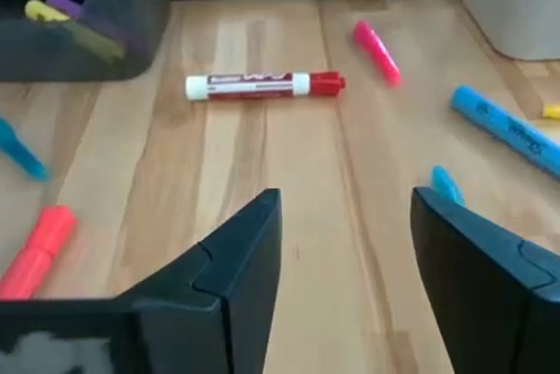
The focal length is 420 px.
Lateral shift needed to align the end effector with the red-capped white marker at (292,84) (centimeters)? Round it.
Probably 3 cm left.

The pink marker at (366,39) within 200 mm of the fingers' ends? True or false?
False.

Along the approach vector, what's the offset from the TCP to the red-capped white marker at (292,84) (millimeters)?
Looks like 219 mm.

